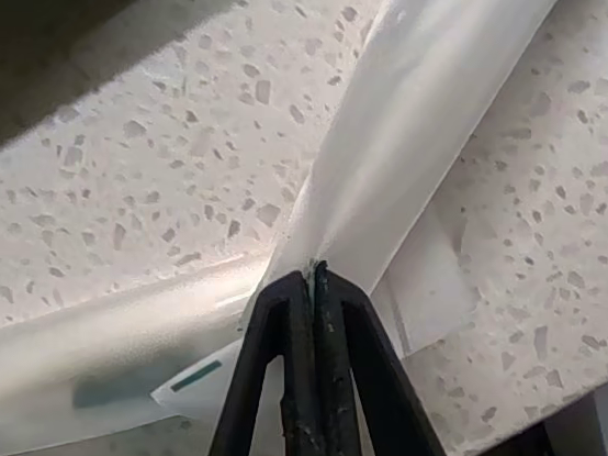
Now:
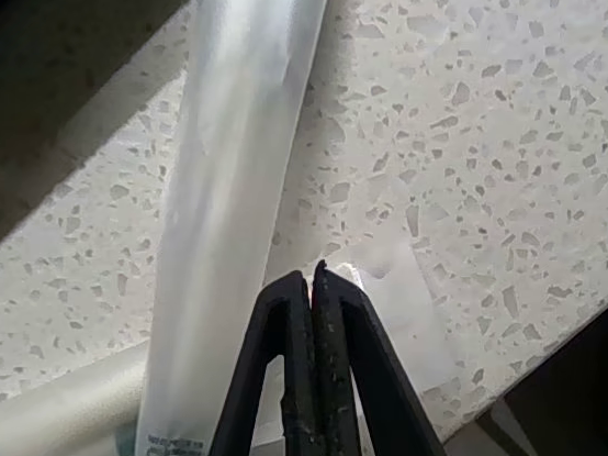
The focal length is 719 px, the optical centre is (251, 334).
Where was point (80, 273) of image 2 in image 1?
[72, 213]
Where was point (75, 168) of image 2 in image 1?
[86, 91]
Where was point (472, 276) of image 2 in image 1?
[506, 307]
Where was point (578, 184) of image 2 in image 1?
out of view
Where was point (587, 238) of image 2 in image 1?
out of view
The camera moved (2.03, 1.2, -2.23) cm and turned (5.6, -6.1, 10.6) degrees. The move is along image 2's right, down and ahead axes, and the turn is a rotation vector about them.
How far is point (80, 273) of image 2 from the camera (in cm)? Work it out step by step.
Match in image 1: (72, 213)
Lens distortion: small
With the camera's turn undone = (72, 213) rotated by (-5.6, 6.1, -10.6) degrees = (140, 313)
Disparity in x = 140 - 80 = 60 px
Pixels from centre = 140 - 251 = -111 px
Depth = (focal length * move right - pixels from centre * move ahead) / disparity = (719 * 2.03 - (-111) * (-2.23)) / 60 = (1459.57 - 247.53) / 60 = 1212.04 / 60 = 20.2 cm
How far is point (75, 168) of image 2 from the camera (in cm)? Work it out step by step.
Match in image 1: (86, 91)
Lens distortion: small
With the camera's turn undone = (86, 91) rotated by (-5.6, 6.1, -10.6) degrees = (134, 197)
Disparity in x = 134 - 75 = 59 px
Pixels from centre = 134 - 251 = -117 px
Depth = (focal length * move right - pixels from centre * move ahead) / disparity = (719 * 2.03 - (-117) * (-2.23)) / 59 = (1459.57 - 260.91) / 59 = 1198.66 / 59 = 20.3 cm
